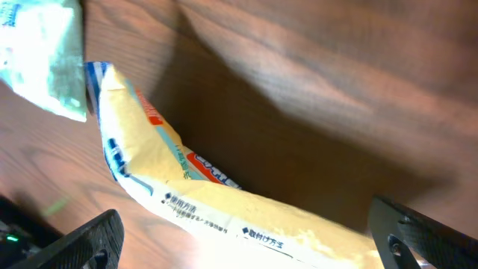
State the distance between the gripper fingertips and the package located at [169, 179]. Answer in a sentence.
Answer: I'd put it at 5.6 cm.
